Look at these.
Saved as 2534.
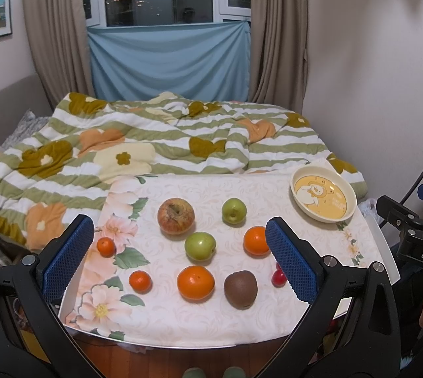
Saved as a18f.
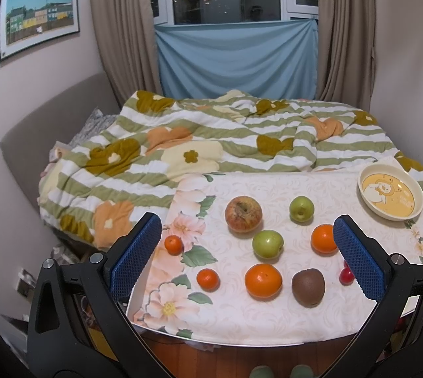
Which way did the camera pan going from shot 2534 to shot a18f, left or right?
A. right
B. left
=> B. left
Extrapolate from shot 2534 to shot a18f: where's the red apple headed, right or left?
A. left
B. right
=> B. right
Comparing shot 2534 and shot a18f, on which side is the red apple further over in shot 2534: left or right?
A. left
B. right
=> A. left
